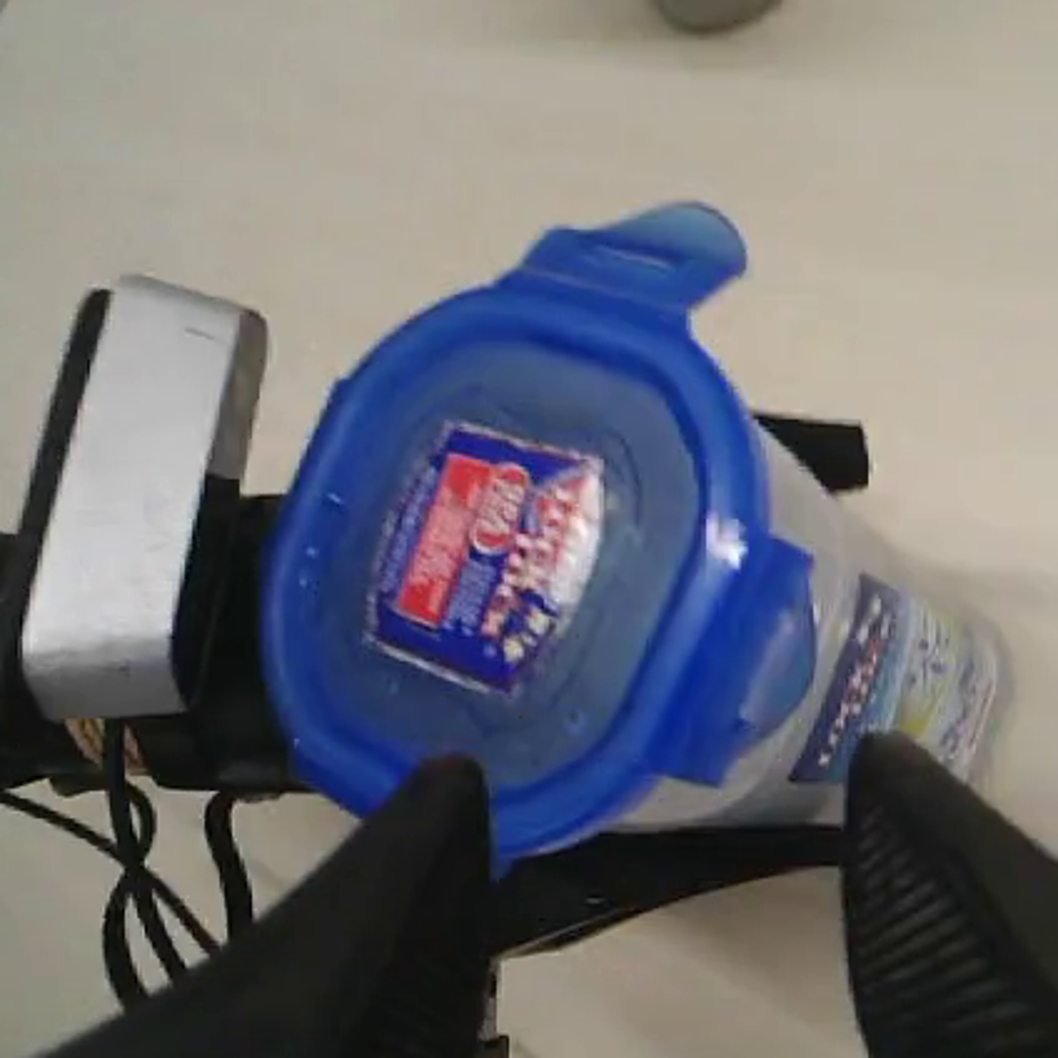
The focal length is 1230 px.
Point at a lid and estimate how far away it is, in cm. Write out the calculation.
Position in the image: (527, 560)
Endpoints: (468, 292), (584, 834)
Apparent size = sqrt((584 - 468)^2 + (834 - 292)^2) = 554 px
Real size ≈ 7.6 cm
Depth = focal length * real size / apparent size = 1230 * 7.6 / 554 = 16.9 cm
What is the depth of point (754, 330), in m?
0.374
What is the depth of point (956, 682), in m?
0.255
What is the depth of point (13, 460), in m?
0.547
